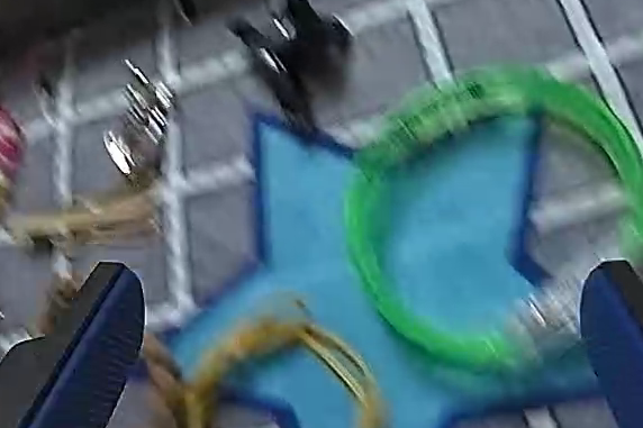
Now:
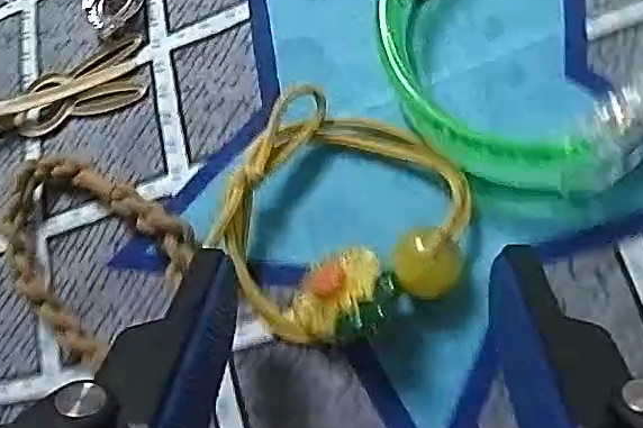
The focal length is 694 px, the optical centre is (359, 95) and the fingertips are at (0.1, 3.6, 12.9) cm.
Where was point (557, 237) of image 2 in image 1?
[477, 404]
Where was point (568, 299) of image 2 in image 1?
out of view
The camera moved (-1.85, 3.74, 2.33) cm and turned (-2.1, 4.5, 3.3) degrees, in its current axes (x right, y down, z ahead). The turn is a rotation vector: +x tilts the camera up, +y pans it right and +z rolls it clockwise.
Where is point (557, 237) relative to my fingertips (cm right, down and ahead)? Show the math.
Same point in image 1: (477, 404)
Lens distortion: too large to triangulate
Estimated depth ≈ 12.9 cm
Right of the camera ≈ 3.8 cm
Down from the camera ≈ 2.8 cm
From the fingertips = (right, down, depth) − fingertips = (3.8, 2.8, 12.9) − (0.1, 3.6, 12.9) = (3.7, -0.8, 0.0) cm
Between the fingers? maybe
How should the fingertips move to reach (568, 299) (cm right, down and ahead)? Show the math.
Same point in image 1: out of view, so can't triangulate
Estimated depth ≈ 12.3 cm
Right of the camera ≈ 4.0 cm
Down from the camera ≈ 3.9 cm
From the fingertips = (right, down, depth) − fingertips = (4.0, 3.9, 12.3) − (0.1, 3.6, 12.9) = (3.9, 0.3, -0.6) cm
Between the fingers? maybe
